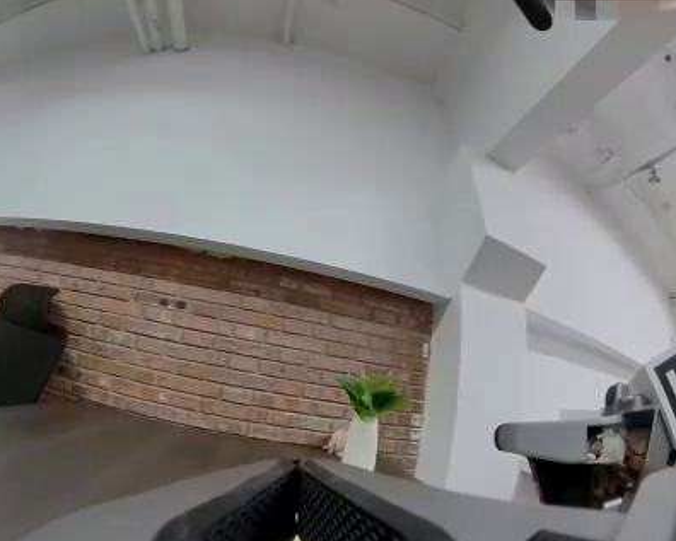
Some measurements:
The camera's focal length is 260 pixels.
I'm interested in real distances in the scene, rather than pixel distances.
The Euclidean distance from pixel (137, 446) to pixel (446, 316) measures 120.0 centimetres.
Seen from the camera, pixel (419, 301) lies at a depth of 120.4 centimetres.
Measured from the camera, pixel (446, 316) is 109.4 centimetres away.
